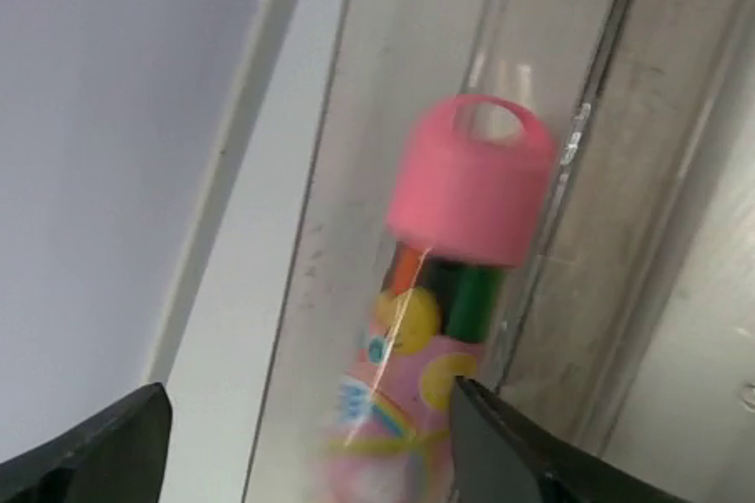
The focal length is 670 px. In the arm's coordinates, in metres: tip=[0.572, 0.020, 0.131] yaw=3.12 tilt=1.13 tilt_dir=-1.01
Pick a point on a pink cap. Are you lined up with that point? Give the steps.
Pink cap: at (468, 198)
Spot straight below the gripper: (540, 368)
Gap right in the image: about 0.003 m
Gap up in the image: about 0.049 m
Image right, in the arm's axes = (cos(yaw), sin(yaw)) = (cos(3.12), sin(3.12)) = (-1.000, 0.022)
Image up, in the arm's axes = (-sin(yaw), cos(yaw)) = (-0.022, -1.000)
Move = gap right * image right + gap up * image up = 0.003 * (-1.000, 0.022) + 0.049 * (-0.022, -1.000) = (-0.004, -0.049) m
Target = tip + move = (0.572, 0.020) + (-0.004, -0.049) = (0.568, -0.029) m
Length of the move = sqrt((-0.004)^2 + (-0.049)^2) = 0.049 m
Lined up (within 0.02 m)? 0.049 >= 0.02, so no
